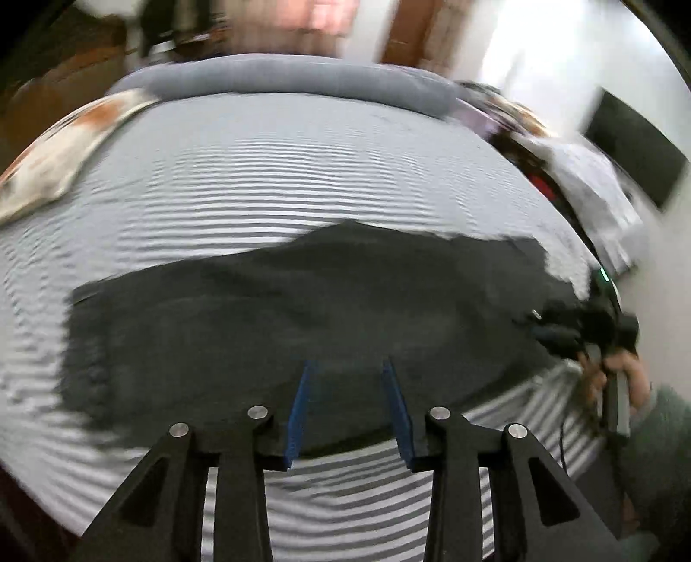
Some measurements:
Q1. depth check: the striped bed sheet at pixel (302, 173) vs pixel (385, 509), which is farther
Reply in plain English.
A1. Given the striped bed sheet at pixel (302, 173) and pixel (385, 509), the farther one from the lens is the striped bed sheet at pixel (302, 173).

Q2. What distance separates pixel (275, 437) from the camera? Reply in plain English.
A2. Pixel (275, 437) sits 67 millimetres from the camera.

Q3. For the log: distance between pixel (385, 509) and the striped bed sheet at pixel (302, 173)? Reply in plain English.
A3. distance from pixel (385, 509) to the striped bed sheet at pixel (302, 173) is roughly 468 millimetres

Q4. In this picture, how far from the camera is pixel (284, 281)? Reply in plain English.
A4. The distance between the lens and pixel (284, 281) is 268 millimetres.

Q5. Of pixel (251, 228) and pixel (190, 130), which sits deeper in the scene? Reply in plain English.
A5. As for pixel (251, 228) and pixel (190, 130), the farther away is pixel (190, 130).

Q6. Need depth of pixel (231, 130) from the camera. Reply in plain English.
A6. The camera is separated from pixel (231, 130) by 471 millimetres.

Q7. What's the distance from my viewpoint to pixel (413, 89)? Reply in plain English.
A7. Looking through the camera, pixel (413, 89) is about 876 millimetres away.

